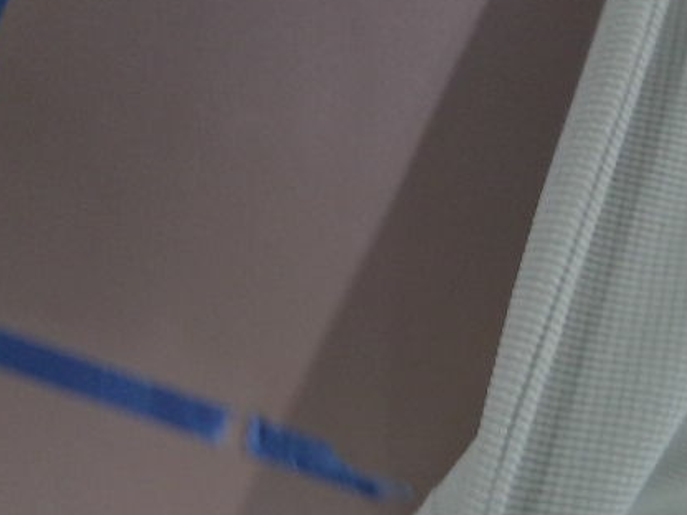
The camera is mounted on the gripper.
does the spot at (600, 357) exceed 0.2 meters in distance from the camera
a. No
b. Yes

a.

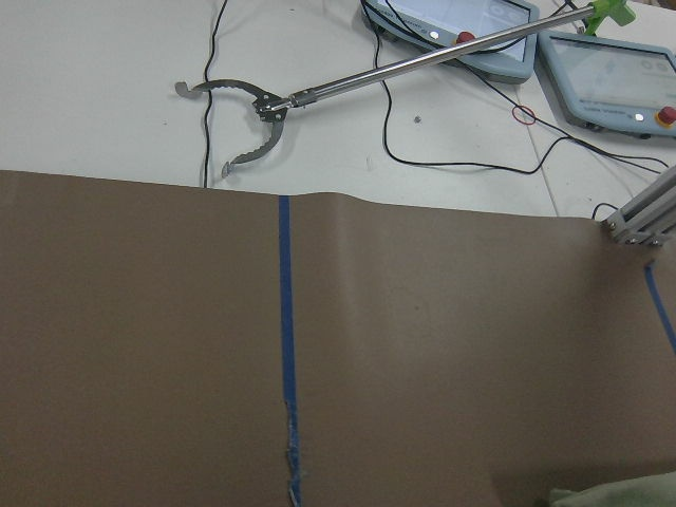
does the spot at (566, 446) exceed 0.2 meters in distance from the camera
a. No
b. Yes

b.

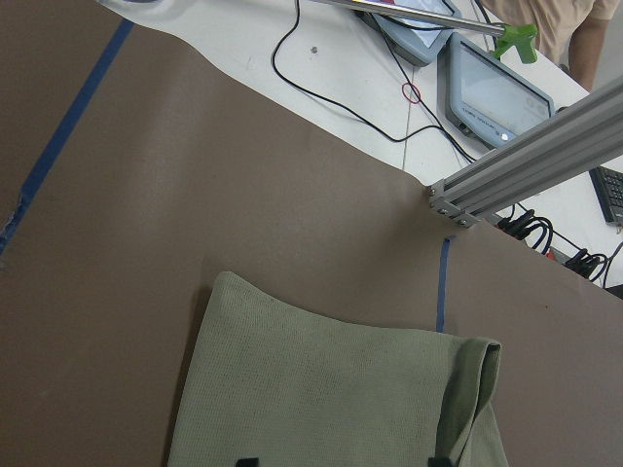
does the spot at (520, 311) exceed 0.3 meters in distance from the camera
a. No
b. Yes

b.

